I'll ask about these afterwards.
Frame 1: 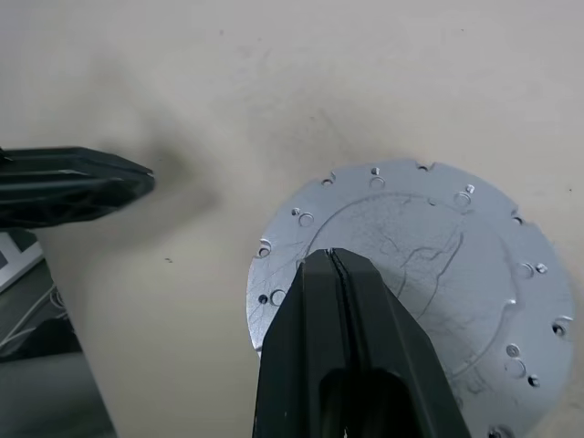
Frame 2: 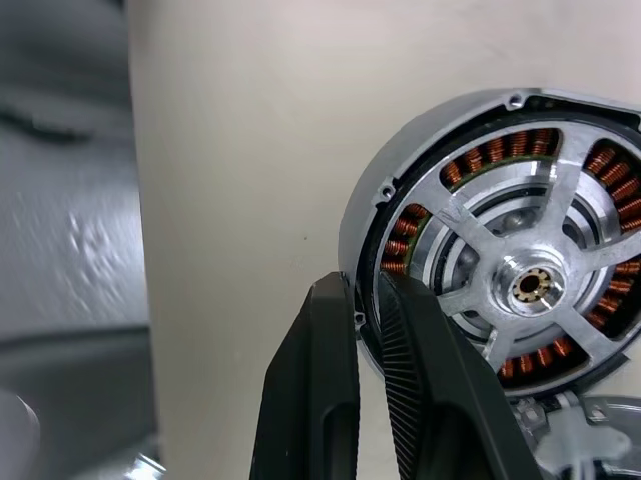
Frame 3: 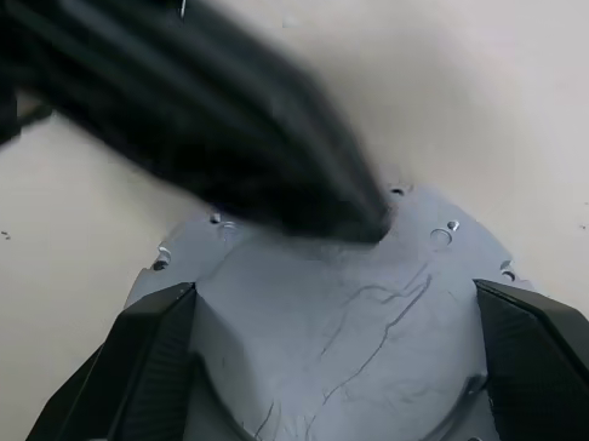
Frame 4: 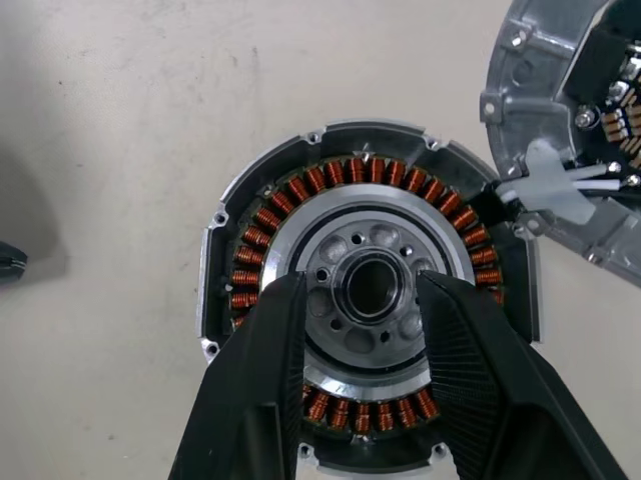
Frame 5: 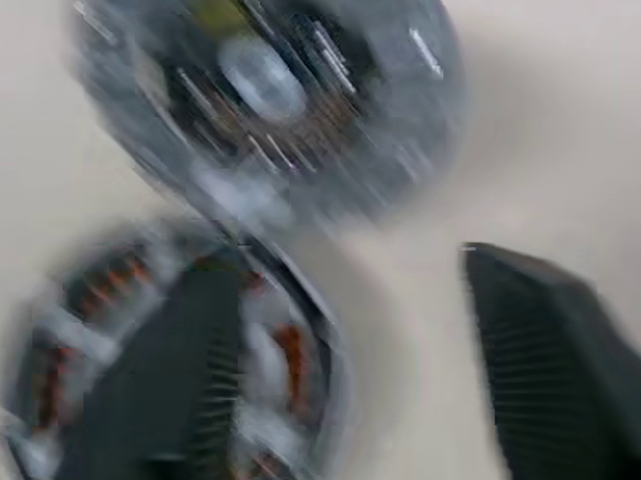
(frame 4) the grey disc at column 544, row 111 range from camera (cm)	9
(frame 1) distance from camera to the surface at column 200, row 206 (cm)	19
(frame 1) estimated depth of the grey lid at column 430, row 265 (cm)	10
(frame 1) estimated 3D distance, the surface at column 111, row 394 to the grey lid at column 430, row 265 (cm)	13
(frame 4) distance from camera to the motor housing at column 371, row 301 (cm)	11
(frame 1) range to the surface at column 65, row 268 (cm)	18
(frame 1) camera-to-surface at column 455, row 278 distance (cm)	9
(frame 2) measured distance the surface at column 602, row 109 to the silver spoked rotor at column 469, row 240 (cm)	4
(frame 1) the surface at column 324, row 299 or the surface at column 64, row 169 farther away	surface at column 64, row 169
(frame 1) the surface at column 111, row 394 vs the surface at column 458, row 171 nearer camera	surface at column 458, row 171
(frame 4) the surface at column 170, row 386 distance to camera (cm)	12
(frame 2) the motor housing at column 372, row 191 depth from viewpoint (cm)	10
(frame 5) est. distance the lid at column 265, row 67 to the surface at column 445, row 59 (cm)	4
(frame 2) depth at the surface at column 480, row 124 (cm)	9
